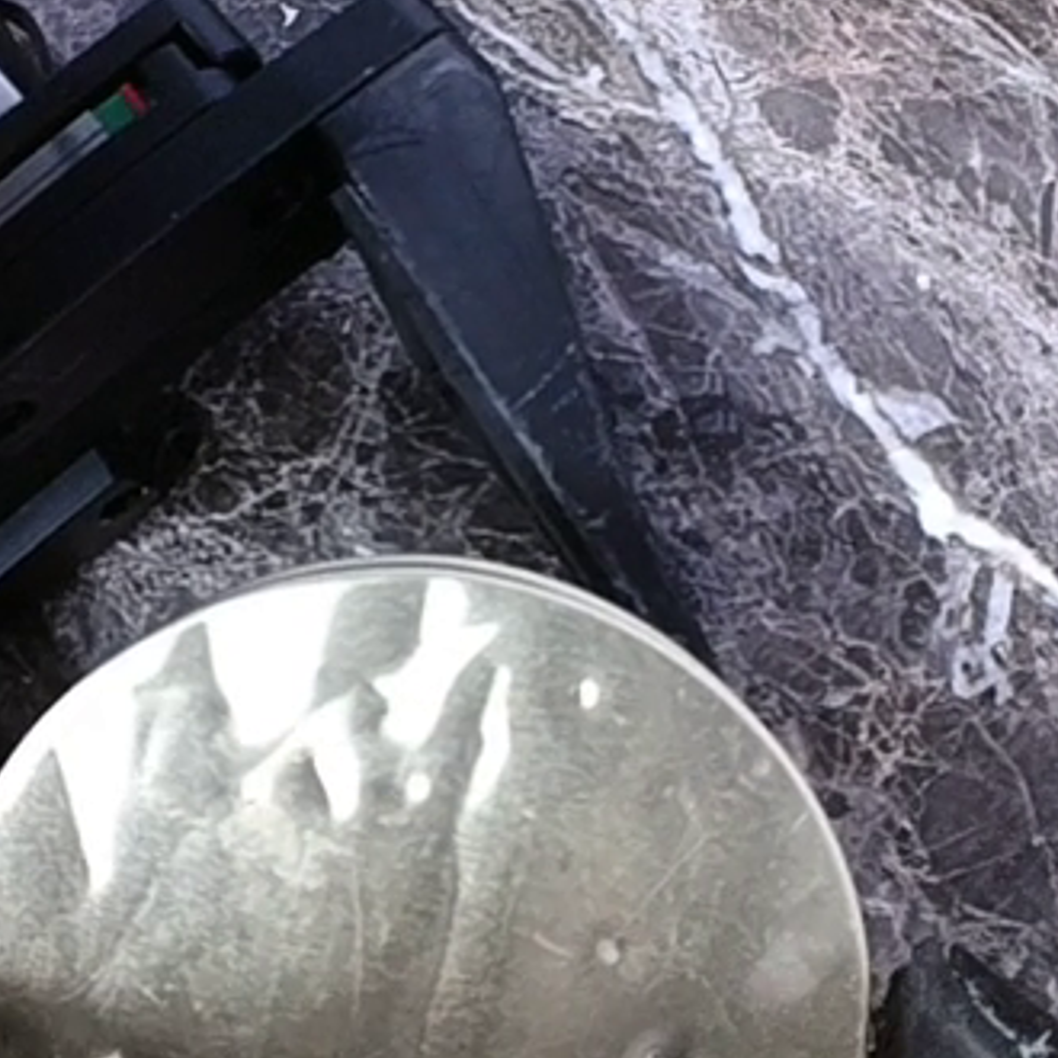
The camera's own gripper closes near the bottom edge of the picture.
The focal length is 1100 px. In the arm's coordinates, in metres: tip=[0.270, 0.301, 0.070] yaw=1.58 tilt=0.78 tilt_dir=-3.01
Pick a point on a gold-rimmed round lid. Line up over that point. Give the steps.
Gold-rimmed round lid: pixel (399, 902)
Where the gripper would land: (419, 1021)
Offset right in the image: about 0.000 m
Offset up in the image: about 0.013 m
Image right, in the arm's axes = (cos(yaw), sin(yaw)) = (cos(1.58), sin(1.58)) = (-0.009, 1.000)
Image up, in the arm's axes = (-sin(yaw), cos(yaw)) = (-1.000, -0.009)
Move = offset right * image right + offset up * image up = 0.000 * (-0.009, 1.000) + 0.013 * (-1.000, -0.009) = (-0.013, 0.000) m
New position = tip + move = (0.270, 0.301) + (-0.013, 0.000) = (0.257, 0.301) m
Length of the move = sqrt((-0.013)^2 + 0.000^2) = 0.013 m
Lined up before the move (within 0.02 m)? 0.013 < 0.02, so yes
